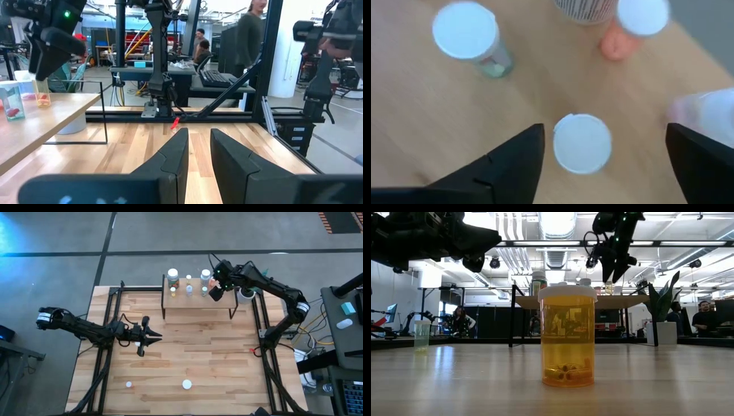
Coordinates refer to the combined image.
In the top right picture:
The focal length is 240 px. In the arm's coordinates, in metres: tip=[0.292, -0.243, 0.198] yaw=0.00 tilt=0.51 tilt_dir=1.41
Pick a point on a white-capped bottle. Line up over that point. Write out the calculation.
White-capped bottle: at (582, 142)
Where the gripper would land: (611, 136)
Gap right in the image ~ -0.013 m
Gap up in the image ~ -0.003 m
Image right, in the arm's axes = (cos(yaw), sin(yaw)) = (cos(0.00), sin(0.00)) = (1.000, 0.000)
Image up, in the arm's axes = (-sin(yaw), cos(yaw)) = (0.000, 1.000)
Move = gap right * image right + gap up * image up = -0.013 * (1.000, 0.000) + (-0.003) * (0.000, 1.000) = (-0.013, -0.003) m
New position = tip + move = (0.292, -0.243) + (-0.013, -0.003) = (0.279, -0.246) m
Length of the move = sqrt((-0.013)**2 + (-0.003)**2) = 0.013 m
Lined up before moving (within 0.02 m)? 0.013 < 0.02, so yes
